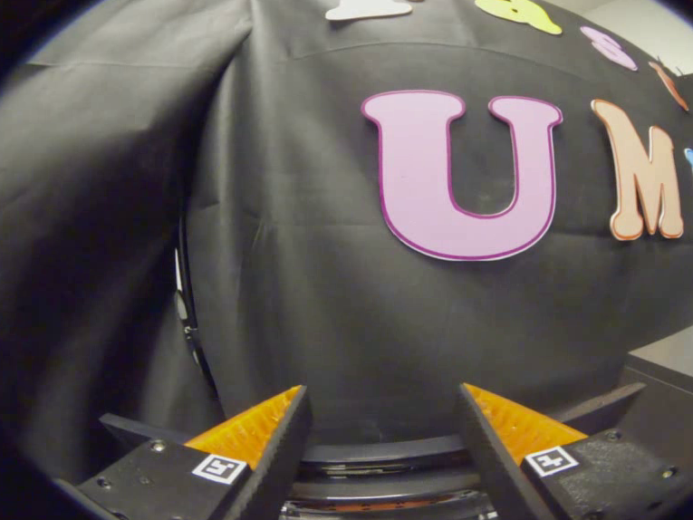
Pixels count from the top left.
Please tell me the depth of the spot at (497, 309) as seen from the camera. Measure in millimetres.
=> 392
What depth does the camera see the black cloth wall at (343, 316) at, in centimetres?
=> 41.3
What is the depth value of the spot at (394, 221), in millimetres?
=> 404
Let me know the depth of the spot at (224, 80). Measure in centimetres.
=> 32.8
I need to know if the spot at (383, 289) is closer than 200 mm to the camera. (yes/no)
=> no
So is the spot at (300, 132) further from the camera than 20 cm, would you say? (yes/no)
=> yes
